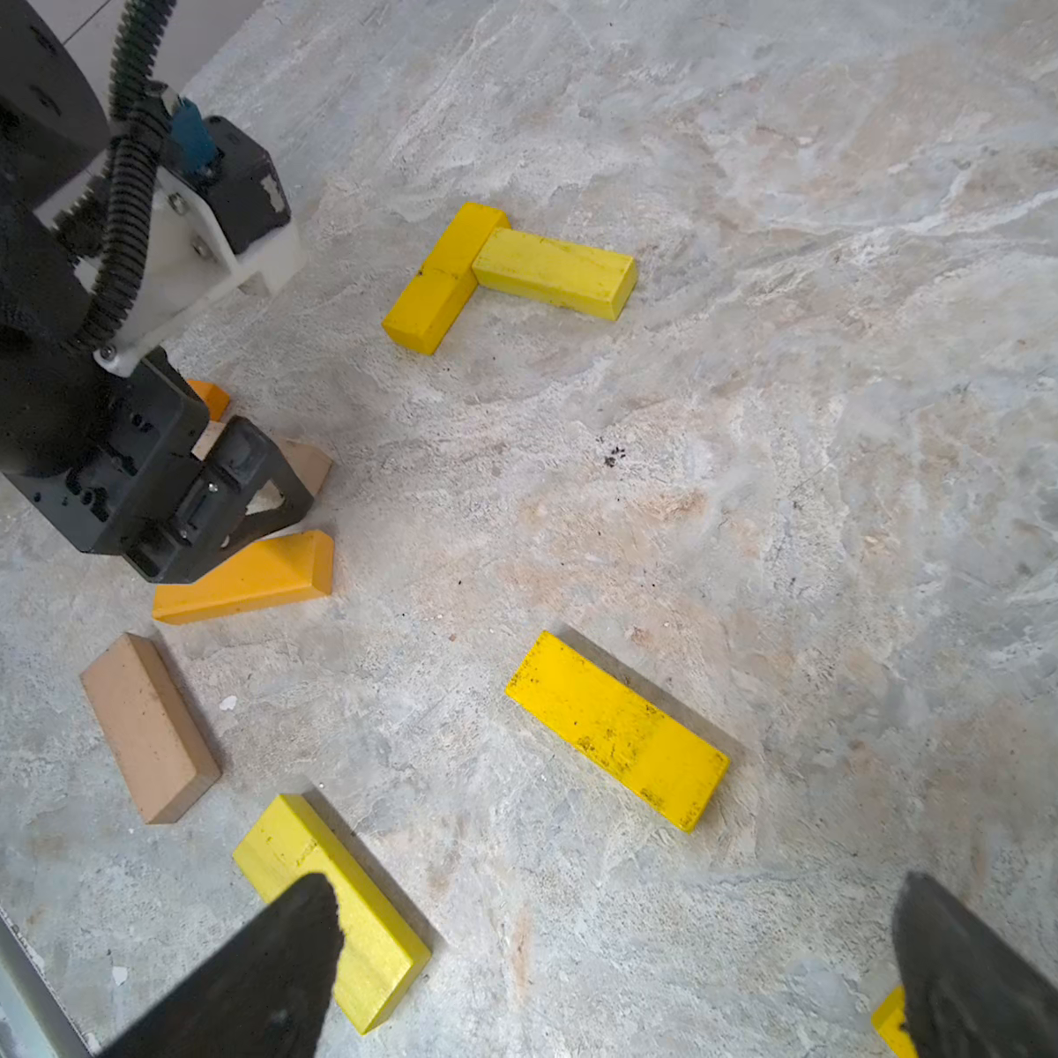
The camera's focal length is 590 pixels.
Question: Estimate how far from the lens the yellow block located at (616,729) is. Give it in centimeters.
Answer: around 23.5 centimeters

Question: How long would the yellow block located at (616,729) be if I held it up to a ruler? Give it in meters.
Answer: around 0.090 meters

